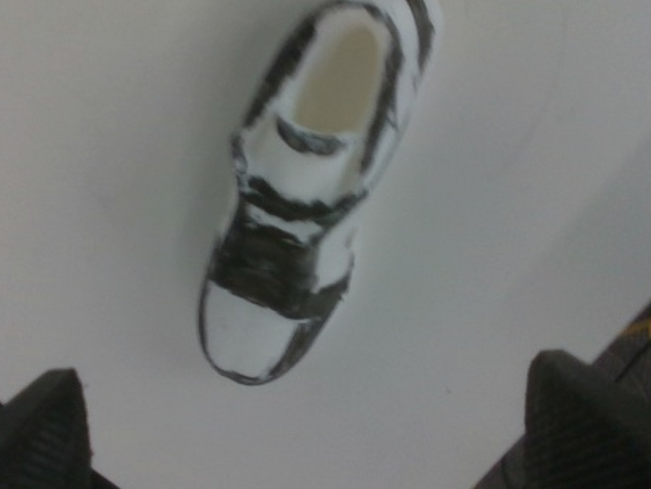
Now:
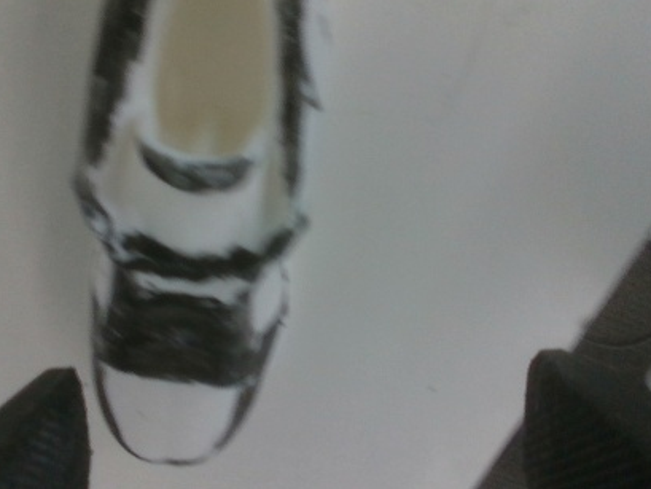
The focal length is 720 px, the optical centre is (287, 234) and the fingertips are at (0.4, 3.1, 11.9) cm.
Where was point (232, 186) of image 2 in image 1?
[324, 155]
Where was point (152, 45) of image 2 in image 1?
[303, 70]
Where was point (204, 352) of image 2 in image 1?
[279, 283]
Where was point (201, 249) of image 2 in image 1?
[295, 196]
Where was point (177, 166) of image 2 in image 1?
[295, 132]
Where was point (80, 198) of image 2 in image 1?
[231, 145]
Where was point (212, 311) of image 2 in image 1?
[292, 248]
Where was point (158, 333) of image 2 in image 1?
[252, 260]
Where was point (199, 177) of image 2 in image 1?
[306, 142]
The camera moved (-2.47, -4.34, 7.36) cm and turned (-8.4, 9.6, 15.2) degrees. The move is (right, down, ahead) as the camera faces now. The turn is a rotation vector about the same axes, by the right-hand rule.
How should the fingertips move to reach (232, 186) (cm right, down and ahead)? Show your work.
Same point in image 1: (324, 155)
Lens distortion: small
Corrected for the turn = (324, 155) rotated by (8.4, -9.6, -15.2) degrees = (166, 55)
Parallax in y = 55 - 186 = -131 px
Pixels from centre = 55 - 234 = -179 px
Depth = (focal length × move down - pixels from centre × move ahead) / parallax = (720 × (-4.34) - (-179) × 7.36) / (-131) = (-3124.8 - (-1317.44)) / (-131) = -1807.36 / (-131) = 13.8 cm
Right of the camera = (x - centre x) × depth / focal length = (232 - 287) × 13.8 / 720 = -1.1 cm
Down from the camera = (y - centre y) × depth / focal length = (186 - 234) × 13.8 / 720 = -0.9 cm
Offset = (right, down, depth) - fingertips = (-1.1, -0.9, 13.8) - (0.4, 3.1, 11.9) = (-1.5, -4.0, 1.9) cm
Between the fingers? no
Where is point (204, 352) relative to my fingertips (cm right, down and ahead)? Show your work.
Same point in image 1: (279, 283)
Lens distortion: small
Corrected for the turn = (279, 283) rotated by (8.4, -9.6, -15.2) degrees = (158, 195)
Parallax in y = 195 - 352 = -157 px
Pixels from centre = 195 - 234 = -39 px
Depth = (focal length × move down - pixels from centre × move ahead) / parallax = (720 × (-4.34) - (-39) × 7.36) / (-157) = (-3124.8 - (-287.04)) / (-157) = -2837.76 / (-157) = 18.1 cm
Right of the camera = (x - centre x) × depth / focal length = (204 - 287) × 18.1 / 720 = -2.1 cm
Down from the camera = (y - centre y) × depth / focal length = (352 - 234) × 18.1 / 720 = 3.0 cm
Offset = (right, down, depth) - fingertips = (-2.1, 3.0, 18.1) - (0.4, 3.1, 11.9) = (-2.5, -0.1, 6.2) cm
Between the fingers? no
